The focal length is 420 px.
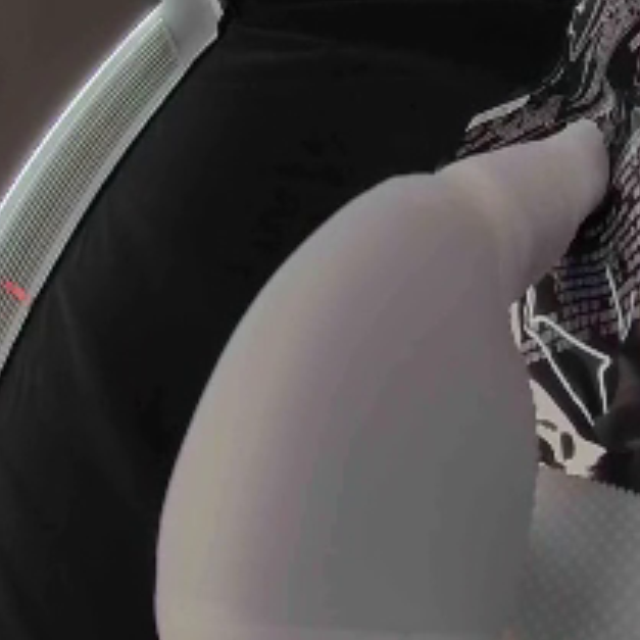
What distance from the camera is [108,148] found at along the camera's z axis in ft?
4.608

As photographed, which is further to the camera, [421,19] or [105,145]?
[105,145]

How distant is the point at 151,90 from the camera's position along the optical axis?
1397 millimetres

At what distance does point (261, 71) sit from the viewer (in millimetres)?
1239

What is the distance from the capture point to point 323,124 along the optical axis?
3.361 feet

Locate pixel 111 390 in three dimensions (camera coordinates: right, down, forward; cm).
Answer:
(-51.2, 13.9, 98.6)

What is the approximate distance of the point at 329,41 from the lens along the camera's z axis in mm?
1156

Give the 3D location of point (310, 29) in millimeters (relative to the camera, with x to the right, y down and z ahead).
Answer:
(-72, -733, 1220)

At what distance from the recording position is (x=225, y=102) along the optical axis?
4.132 feet

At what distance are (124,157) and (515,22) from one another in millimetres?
1322

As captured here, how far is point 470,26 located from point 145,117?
3.751 feet

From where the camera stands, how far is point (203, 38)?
140.2 cm

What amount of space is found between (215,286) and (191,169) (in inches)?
15.06

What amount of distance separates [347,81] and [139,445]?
0.873 meters

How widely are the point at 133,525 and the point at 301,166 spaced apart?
0.738 meters

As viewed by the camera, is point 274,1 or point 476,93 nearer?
point 476,93

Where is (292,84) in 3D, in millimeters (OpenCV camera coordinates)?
(-105, -536, 1146)

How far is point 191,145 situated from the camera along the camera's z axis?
4.102 feet

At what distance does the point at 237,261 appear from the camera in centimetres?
97.7

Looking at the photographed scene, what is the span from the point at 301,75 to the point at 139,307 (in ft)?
2.210

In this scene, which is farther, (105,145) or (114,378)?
(105,145)
